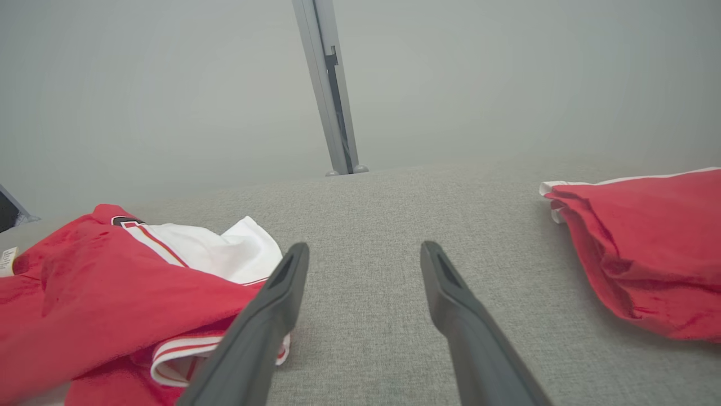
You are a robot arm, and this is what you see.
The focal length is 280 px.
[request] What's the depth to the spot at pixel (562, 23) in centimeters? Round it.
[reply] 50 centimetres
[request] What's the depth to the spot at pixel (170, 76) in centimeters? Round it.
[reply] 58 centimetres
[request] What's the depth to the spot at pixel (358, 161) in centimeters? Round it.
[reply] 70 centimetres
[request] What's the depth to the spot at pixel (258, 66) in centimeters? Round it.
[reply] 57 centimetres
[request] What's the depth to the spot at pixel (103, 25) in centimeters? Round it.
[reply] 53 centimetres
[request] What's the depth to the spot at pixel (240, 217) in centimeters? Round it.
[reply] 33 centimetres
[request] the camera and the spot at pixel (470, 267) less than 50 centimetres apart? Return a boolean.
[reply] true
